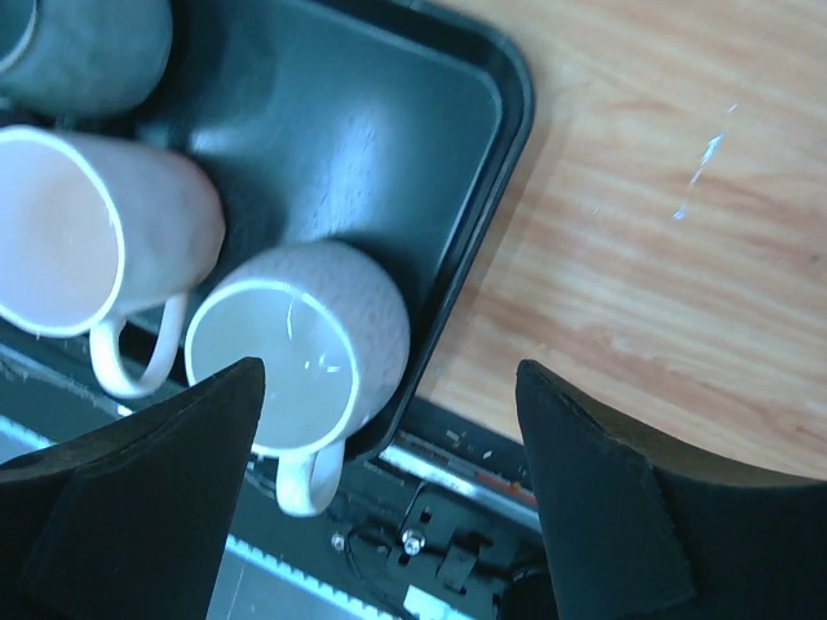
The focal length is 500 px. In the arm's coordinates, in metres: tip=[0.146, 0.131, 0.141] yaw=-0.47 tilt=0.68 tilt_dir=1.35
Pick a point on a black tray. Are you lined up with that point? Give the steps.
Black tray: pixel (366, 123)
Where the gripper would land if lowered vertically: (438, 301)
Offset right in the picture ≈ -0.042 m
Offset up in the picture ≈ 0.089 m
Picture right, in the arm's axes = (cos(yaw), sin(yaw)) = (cos(-0.47), sin(-0.47)) = (0.892, -0.453)
Picture up, in the arm's axes = (-sin(yaw), cos(yaw)) = (0.453, 0.892)
Move = offset right × picture right + offset up × picture up = -0.042 × (0.892, -0.453) + 0.089 × (0.453, 0.892) = (0.003, 0.098) m
Goal = tip + move = (0.146, 0.131) + (0.003, 0.098) = (0.149, 0.229) m
Distance to move = √(0.003² + 0.098²) = 0.098 m
Lined up (within 0.02 m)? 0.098 ≥ 0.02, so no
